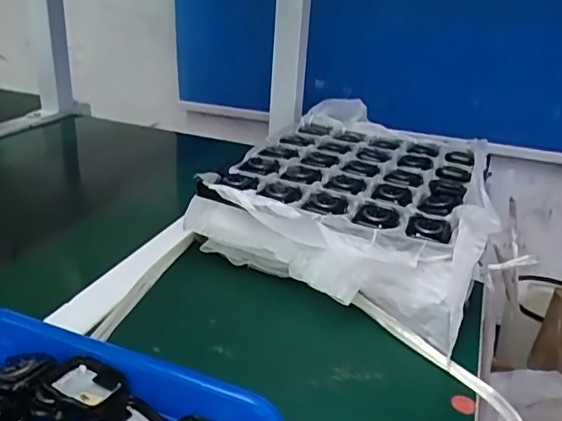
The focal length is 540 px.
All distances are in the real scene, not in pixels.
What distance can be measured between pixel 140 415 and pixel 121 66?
1516mm

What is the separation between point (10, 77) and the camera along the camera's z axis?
971 millimetres

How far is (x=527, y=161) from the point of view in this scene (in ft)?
3.19

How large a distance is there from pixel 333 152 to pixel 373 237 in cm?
17.9

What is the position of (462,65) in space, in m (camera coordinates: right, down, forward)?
(0.273, -0.219, 0.821)

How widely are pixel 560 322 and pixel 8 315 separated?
0.84m

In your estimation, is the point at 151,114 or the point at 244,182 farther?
the point at 151,114

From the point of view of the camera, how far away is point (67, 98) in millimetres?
973

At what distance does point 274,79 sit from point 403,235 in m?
0.42

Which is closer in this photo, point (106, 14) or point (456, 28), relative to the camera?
point (456, 28)

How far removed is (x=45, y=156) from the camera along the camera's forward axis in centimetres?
94.1

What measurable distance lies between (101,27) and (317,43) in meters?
0.91

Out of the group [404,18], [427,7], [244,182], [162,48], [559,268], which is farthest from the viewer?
[162,48]

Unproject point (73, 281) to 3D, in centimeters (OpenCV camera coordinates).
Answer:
(-36.2, 12.4, 94.9)

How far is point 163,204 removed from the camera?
911mm

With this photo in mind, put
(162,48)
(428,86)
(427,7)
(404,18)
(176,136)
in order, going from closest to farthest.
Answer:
(427,7) < (404,18) < (176,136) < (428,86) < (162,48)

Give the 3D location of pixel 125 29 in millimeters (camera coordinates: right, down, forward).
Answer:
(-471, -549, 1642)

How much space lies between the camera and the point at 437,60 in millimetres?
844

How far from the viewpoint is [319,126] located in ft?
2.32

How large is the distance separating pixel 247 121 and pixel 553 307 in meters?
0.71

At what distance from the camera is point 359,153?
24.53 inches

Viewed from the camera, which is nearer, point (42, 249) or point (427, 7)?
point (427, 7)

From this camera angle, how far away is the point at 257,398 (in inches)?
12.74
